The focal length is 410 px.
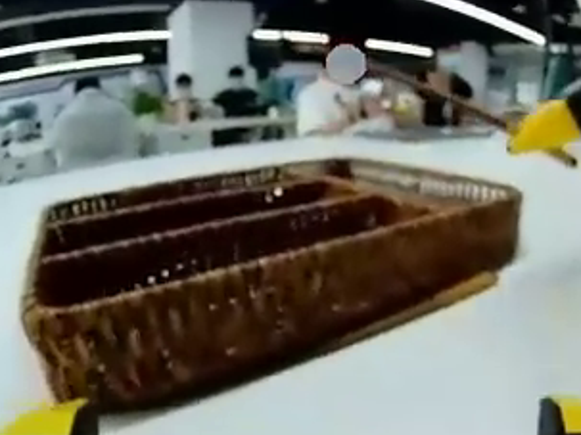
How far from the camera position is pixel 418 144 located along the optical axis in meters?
1.05

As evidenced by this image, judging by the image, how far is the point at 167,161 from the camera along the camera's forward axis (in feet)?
3.01

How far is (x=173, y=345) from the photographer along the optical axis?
0.517ft

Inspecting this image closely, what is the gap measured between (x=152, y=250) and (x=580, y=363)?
244 millimetres

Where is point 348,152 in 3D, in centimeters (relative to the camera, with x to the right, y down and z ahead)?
(13.3, -15.2, 93.1)

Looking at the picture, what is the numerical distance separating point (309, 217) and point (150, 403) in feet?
0.56

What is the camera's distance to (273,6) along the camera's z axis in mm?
3961

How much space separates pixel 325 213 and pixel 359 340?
0.11m

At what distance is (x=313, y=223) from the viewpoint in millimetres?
288

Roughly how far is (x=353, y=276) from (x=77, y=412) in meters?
0.14

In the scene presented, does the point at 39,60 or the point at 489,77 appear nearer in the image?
the point at 39,60

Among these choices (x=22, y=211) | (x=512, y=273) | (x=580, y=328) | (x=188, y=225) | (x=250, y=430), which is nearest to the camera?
(x=250, y=430)

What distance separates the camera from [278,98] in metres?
3.47

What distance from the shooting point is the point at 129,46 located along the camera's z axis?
4.14 metres

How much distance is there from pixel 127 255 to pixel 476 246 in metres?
0.23

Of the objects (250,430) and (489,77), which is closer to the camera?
(250,430)

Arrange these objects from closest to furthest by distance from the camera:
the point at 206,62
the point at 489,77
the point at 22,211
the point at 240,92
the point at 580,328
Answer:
the point at 580,328
the point at 22,211
the point at 240,92
the point at 206,62
the point at 489,77

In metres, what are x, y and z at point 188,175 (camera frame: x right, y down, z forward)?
(-0.187, -0.078, 0.731)

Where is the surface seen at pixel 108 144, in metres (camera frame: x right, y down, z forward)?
(-0.973, -0.396, 1.999)

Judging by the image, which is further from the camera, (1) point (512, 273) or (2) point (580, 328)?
(1) point (512, 273)

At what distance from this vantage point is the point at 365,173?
0.47m

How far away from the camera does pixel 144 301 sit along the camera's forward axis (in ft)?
0.49

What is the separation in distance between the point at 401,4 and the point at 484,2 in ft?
3.22
